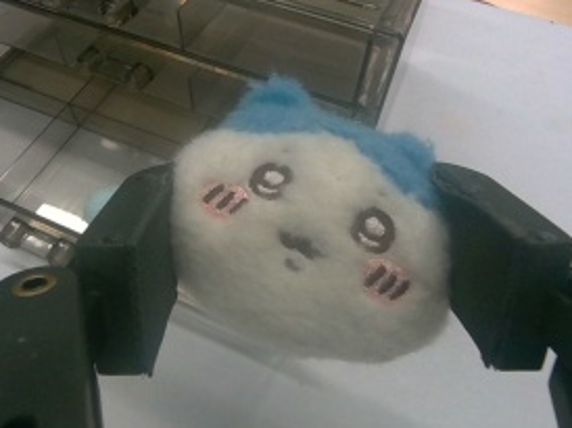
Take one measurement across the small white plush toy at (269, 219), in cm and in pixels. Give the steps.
Actual size ≈ 4.5 cm
Edge pixels: (172, 219), (441, 219)
Size in the image = 441 − 172 = 269 px
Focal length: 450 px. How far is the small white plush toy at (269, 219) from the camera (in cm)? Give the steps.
Distance from the camera = focal length × actual size / size in the image = 450 × 4.5 / 269 = 7.5 cm
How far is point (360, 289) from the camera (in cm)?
7.1
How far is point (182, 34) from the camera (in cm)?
17.5
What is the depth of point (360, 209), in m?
0.071
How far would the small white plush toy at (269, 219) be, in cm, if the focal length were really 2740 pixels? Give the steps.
Distance from the camera = focal length × actual size / size in the image = 2740 × 4.5 / 269 = 45.8 cm
